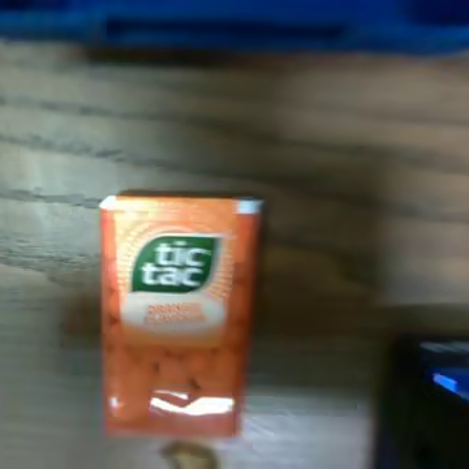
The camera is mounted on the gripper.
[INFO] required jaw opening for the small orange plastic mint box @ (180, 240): 38 mm
